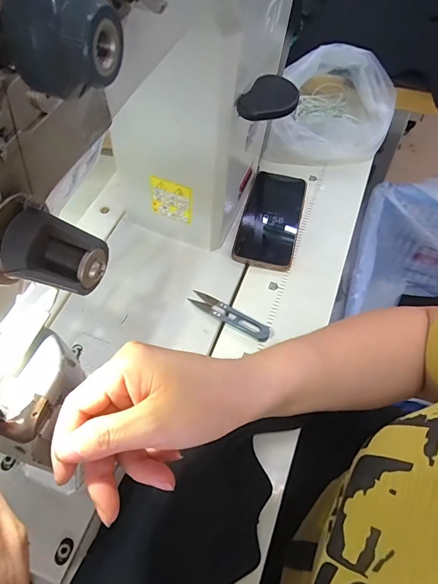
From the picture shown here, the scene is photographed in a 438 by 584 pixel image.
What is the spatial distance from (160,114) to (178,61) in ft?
0.175

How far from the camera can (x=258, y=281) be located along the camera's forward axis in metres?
0.475

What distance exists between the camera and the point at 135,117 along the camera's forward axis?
34.7 cm

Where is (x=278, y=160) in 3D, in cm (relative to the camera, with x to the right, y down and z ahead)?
(9.0, -20.1, 57.9)

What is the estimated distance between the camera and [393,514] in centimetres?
20.8

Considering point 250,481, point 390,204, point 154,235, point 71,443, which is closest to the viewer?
point 71,443

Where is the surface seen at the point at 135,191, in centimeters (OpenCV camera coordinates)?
(-9.6, -11.6, 43.8)

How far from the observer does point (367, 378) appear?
12.16 inches

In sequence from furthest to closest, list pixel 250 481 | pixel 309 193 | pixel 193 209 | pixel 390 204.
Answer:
pixel 390 204, pixel 309 193, pixel 193 209, pixel 250 481

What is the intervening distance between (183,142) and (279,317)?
0.219 meters

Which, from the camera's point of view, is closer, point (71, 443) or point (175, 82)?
point (71, 443)

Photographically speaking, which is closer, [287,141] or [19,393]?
[19,393]

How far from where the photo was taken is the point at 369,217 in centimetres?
73.4

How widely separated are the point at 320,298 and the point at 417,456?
259mm

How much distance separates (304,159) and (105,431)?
19.47 inches

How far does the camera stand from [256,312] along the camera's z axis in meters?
0.450

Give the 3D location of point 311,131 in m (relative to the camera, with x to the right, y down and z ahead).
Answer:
(0.132, -0.229, 0.540)

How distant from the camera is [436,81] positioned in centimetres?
58.1

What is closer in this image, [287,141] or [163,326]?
[163,326]

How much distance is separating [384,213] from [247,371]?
2.255ft

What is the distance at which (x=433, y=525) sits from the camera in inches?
7.41

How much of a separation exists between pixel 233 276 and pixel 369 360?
0.210 meters

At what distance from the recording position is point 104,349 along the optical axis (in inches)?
16.15
